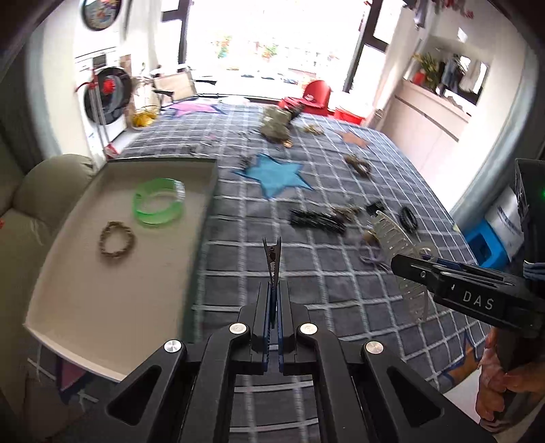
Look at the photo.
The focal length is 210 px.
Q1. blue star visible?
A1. Yes

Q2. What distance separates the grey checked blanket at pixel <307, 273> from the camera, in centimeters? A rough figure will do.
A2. Approx. 23 cm

